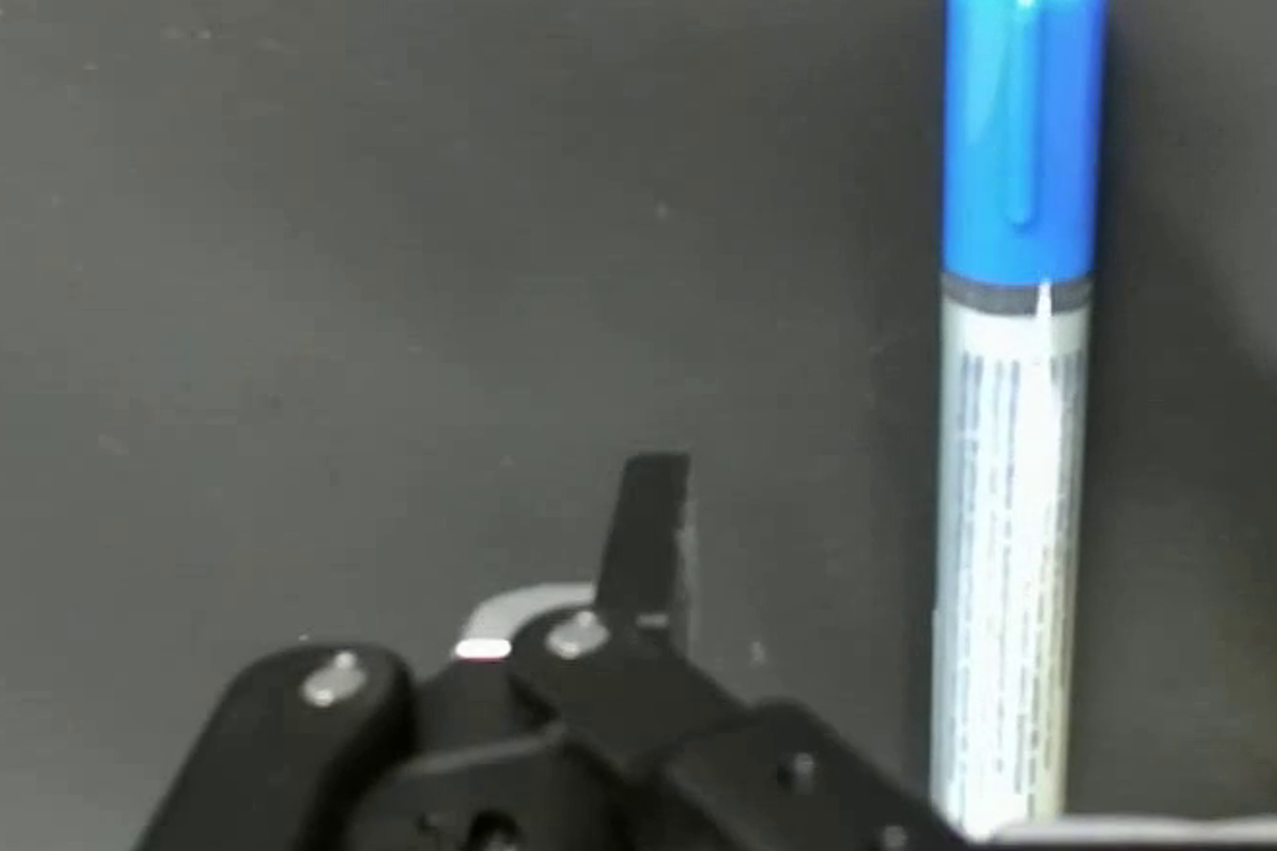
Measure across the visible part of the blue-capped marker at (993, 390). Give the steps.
Physical size ≈ 1.8 cm
Opposite edges: (939, 389), (1086, 392)
Apparent size = √((1086 − 939)² + (392 − 389)²) = 147 px
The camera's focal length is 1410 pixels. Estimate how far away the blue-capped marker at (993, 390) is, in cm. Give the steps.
Distance = focal length × physical size / apparent size = 1410 × 1.8 / 147 = 17.3 cm
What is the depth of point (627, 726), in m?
0.10
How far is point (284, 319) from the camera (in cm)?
19.2
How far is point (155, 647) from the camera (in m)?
0.21
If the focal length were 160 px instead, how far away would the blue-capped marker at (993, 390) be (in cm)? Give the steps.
Distance = focal length × physical size / apparent size = 160 × 1.8 / 147 = 2.0 cm
